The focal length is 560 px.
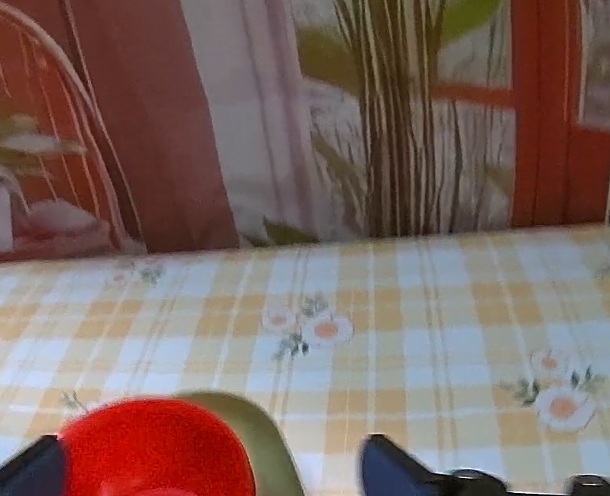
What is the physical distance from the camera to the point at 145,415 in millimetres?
264

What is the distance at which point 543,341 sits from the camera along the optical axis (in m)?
0.376

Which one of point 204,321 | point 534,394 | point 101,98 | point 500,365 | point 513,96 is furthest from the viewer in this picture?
point 101,98

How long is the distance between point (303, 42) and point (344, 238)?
0.210m

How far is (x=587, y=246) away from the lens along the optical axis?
1.532ft

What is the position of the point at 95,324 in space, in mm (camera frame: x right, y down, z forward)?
(-176, 63, 454)

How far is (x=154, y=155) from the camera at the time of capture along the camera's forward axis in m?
0.568

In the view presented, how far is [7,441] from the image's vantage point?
1.150 feet

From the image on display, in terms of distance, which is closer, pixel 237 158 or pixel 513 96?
pixel 513 96

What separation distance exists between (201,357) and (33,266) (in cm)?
26.8

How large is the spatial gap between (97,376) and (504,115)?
0.415 m

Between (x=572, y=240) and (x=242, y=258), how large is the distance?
0.305 metres

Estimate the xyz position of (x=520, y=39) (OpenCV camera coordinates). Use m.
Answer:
(0.193, -0.184, 0.450)

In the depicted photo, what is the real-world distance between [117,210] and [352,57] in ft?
1.023

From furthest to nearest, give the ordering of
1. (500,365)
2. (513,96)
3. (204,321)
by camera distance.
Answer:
1. (513,96)
2. (204,321)
3. (500,365)

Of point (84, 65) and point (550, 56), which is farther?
point (84, 65)

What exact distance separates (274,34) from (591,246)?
337mm

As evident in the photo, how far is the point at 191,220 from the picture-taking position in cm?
61.1

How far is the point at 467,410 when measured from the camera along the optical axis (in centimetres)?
33.7

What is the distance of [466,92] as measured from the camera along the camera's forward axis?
485 millimetres

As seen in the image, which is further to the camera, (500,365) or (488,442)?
(500,365)

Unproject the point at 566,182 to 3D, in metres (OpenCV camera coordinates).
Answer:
(0.257, -0.068, 0.513)

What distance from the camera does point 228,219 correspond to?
1.981ft
